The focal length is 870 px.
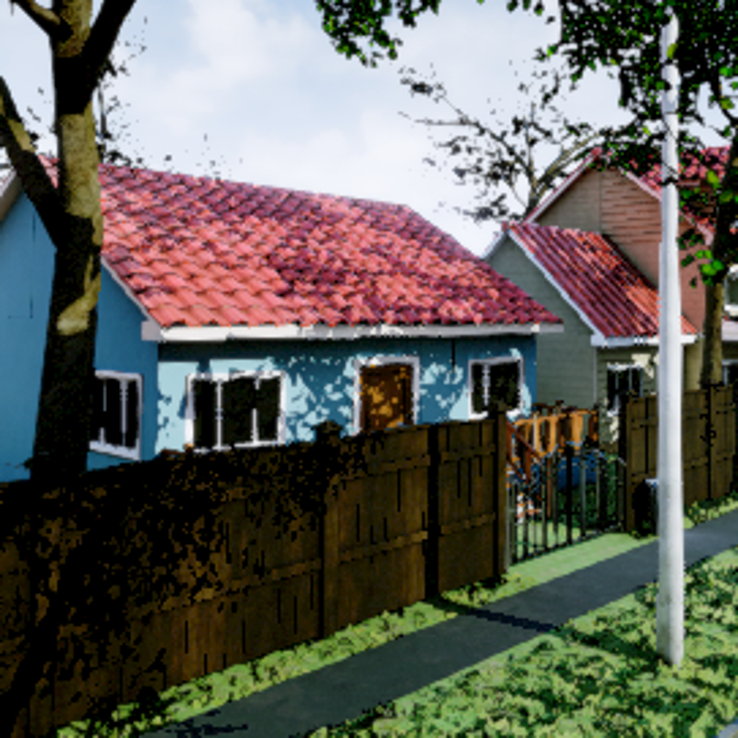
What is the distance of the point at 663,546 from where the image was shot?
33.5 feet

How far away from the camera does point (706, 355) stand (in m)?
21.3

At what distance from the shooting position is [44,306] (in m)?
18.0

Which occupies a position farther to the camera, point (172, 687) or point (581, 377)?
point (581, 377)

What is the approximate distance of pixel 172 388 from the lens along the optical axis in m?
15.0

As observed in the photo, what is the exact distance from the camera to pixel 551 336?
24613 millimetres

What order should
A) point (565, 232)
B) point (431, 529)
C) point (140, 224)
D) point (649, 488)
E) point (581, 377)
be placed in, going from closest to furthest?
point (431, 529), point (649, 488), point (140, 224), point (581, 377), point (565, 232)

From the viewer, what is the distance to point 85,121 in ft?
32.0

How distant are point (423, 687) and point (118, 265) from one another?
8.92 m

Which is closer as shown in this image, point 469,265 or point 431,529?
point 431,529

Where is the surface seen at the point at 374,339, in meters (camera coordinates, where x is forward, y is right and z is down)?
(17.86, 0.22, -0.68)

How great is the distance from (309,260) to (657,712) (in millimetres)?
11812

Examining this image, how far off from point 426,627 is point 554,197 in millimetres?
21382

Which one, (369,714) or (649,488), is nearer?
(369,714)

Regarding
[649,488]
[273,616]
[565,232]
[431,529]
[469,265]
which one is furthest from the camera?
[565,232]

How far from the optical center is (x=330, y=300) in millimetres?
17159

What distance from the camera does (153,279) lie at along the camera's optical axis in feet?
50.5

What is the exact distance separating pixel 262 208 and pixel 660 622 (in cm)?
1314

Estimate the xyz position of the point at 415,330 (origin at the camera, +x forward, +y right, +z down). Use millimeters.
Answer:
(17727, 1035, -841)

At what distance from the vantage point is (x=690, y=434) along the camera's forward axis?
17486 mm

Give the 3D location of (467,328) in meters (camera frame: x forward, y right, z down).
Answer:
(18.75, 2.21, -0.95)

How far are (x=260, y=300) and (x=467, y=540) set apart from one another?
588 centimetres

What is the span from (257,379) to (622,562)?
7.04m
